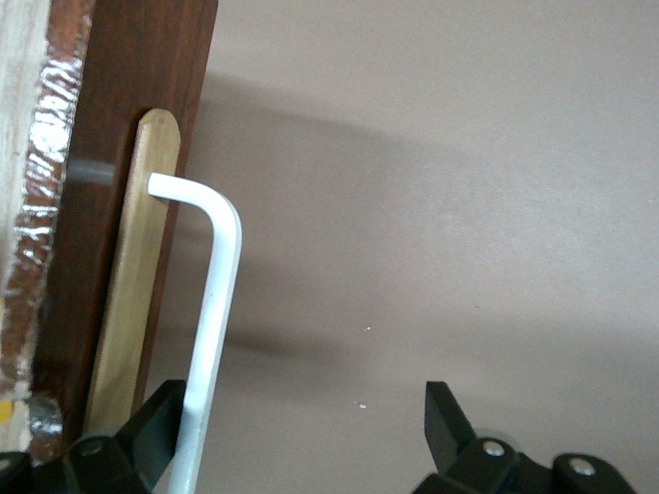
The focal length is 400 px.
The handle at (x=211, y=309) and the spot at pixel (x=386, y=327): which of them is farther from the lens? The spot at pixel (x=386, y=327) is further.
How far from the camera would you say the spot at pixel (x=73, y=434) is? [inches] It's roughly 4.9 in from the lens.
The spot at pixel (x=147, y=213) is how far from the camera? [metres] About 0.137 m.
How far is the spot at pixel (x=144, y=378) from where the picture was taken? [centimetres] 16.6 cm from the camera.
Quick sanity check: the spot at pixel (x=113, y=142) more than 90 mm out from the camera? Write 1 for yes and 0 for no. 1
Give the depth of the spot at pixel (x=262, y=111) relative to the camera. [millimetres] 274 mm from the camera.
